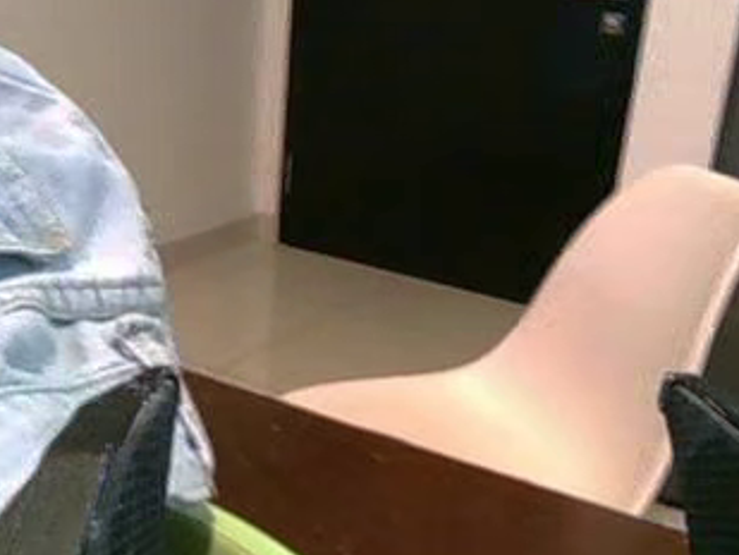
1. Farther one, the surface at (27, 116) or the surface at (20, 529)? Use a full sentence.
Between the surface at (27, 116) and the surface at (20, 529), the one lying at greater depth is the surface at (27, 116).
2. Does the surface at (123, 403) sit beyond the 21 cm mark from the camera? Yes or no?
No
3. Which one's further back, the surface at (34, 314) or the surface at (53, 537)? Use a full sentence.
Ranking the surface at (34, 314) and the surface at (53, 537) by depth, the farther comes out as the surface at (34, 314).
